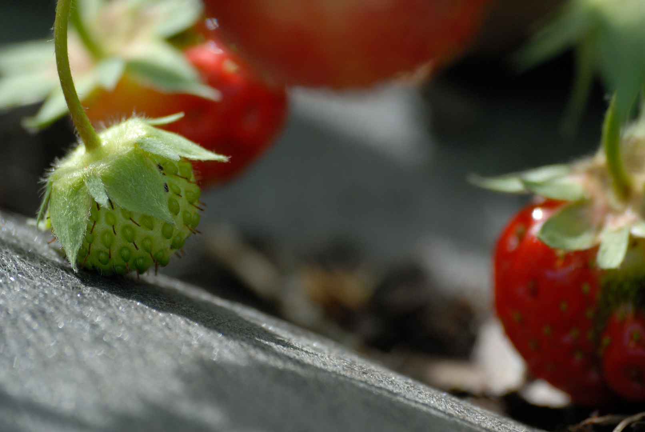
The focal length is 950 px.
<question>Which has more distance from the camera: pixel (x=43, y=87) or the unripe green strawberry at (x=126, y=199)?</question>
<answer>pixel (x=43, y=87)</answer>
<question>Range to the red strawberry at (x=549, y=304)?</question>
<answer>about 122 mm</answer>
<question>Who's farther from the camera here, the strawberry crown at (x=114, y=177) or pixel (x=155, y=17)?</question>
<answer>pixel (x=155, y=17)</answer>
<question>i need the depth for the green stalk at (x=614, y=153)</question>
<answer>about 121 mm</answer>
<question>What's the z-distance of pixel (x=306, y=74) from the camera?</question>
<answer>about 132 mm</answer>
<question>Please report the distance between the lens and pixel (x=186, y=221).</question>
<answer>about 108 mm</answer>
